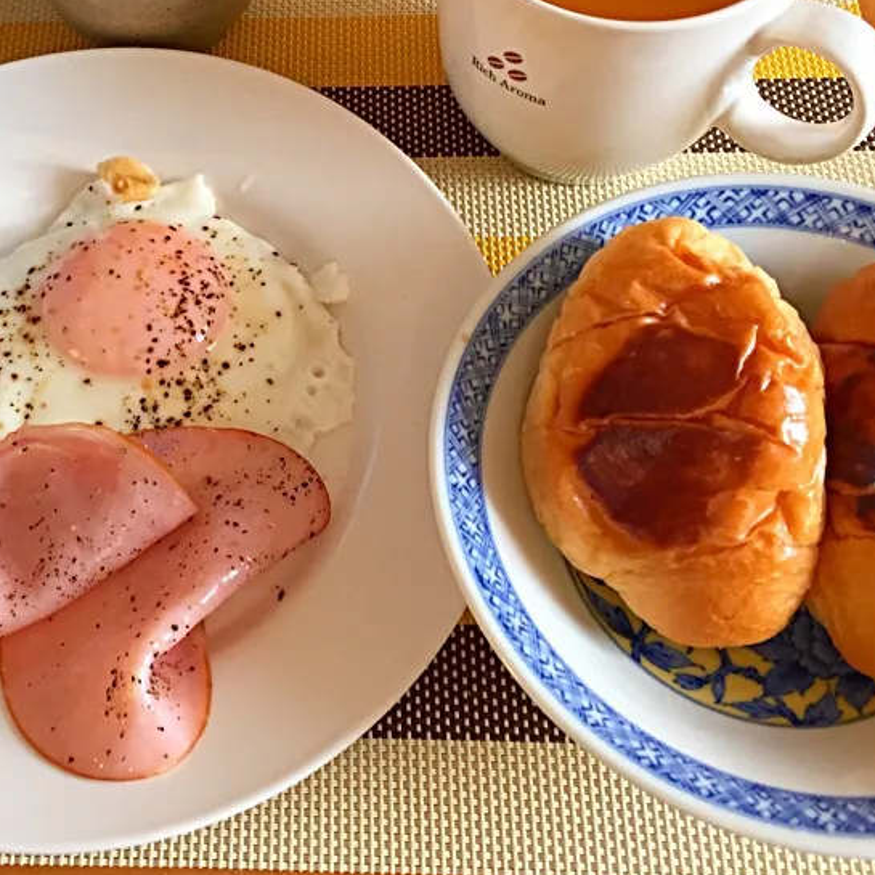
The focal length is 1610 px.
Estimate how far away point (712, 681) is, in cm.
36.4
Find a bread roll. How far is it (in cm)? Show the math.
Location: (681, 437)
Opposite edges: (646, 225), (716, 643)
Size in pixels = √((716 - 646)² + (643 - 225)²) = 424 px
Real size ≈ 9.3 cm
Depth = focal length × real size / size in pixels = 1610 × 9.3 / 424 = 35.3 cm
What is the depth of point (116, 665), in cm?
37.9
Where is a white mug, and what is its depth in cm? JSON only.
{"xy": [660, 63], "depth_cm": 38.6}
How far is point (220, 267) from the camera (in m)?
0.44
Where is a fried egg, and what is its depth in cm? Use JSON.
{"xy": [140, 328], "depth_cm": 42.8}
